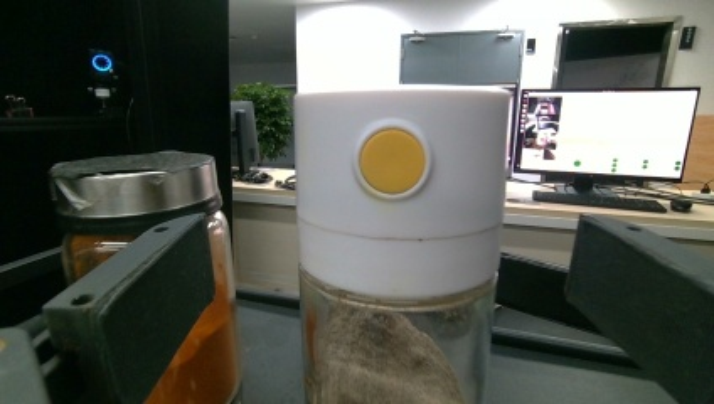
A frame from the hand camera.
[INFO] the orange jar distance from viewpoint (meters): 0.155
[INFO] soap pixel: not visible
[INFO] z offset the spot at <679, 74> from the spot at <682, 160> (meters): 1.920
